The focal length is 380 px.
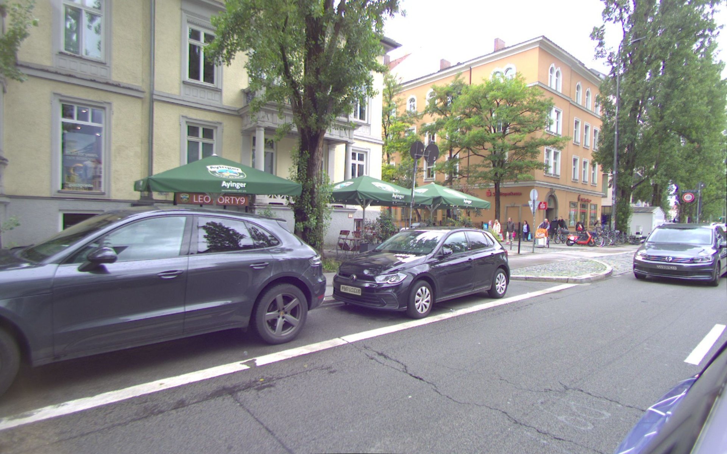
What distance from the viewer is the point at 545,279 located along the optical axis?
1005 centimetres

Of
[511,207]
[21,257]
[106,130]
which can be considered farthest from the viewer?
[511,207]

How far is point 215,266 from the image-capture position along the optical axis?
4064mm

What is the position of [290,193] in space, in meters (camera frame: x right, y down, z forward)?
(-1.74, -0.70, 9.59)

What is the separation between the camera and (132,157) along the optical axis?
530 inches

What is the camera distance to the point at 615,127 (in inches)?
1133

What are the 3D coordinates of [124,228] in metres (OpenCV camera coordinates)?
(-2.33, 0.05, 3.75)

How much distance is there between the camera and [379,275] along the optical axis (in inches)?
228

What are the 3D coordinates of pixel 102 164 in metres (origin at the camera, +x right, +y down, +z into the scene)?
(-8.85, -1.94, 13.00)

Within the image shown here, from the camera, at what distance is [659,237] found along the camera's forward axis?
11966mm

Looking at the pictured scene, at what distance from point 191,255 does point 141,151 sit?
1195cm

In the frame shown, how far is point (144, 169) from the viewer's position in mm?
13868

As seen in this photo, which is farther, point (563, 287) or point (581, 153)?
point (581, 153)

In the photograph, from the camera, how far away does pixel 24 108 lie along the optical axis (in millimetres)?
11604

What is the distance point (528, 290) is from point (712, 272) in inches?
203

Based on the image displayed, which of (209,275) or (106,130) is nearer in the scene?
(209,275)

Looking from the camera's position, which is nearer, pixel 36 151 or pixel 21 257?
pixel 21 257

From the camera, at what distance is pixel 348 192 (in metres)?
11.6

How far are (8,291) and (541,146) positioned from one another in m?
36.3

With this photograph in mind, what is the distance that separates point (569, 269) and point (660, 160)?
2357 cm

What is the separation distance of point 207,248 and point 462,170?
37.1m

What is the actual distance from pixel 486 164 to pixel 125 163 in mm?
26155

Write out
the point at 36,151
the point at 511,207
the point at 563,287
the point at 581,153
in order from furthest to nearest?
the point at 581,153, the point at 511,207, the point at 36,151, the point at 563,287
